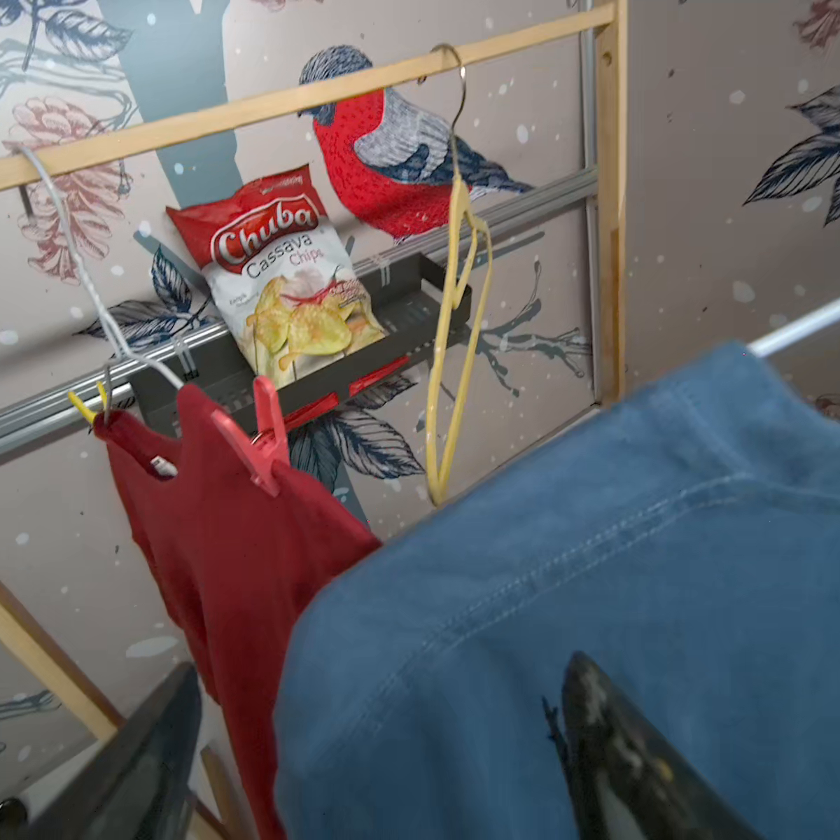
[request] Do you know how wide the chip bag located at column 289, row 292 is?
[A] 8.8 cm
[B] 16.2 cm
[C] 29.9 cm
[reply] B
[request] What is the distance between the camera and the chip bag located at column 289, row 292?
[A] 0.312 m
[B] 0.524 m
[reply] B
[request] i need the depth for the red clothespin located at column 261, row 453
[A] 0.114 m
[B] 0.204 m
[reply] B
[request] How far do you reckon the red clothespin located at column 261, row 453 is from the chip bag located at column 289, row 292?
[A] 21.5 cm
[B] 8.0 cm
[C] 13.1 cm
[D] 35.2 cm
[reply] D
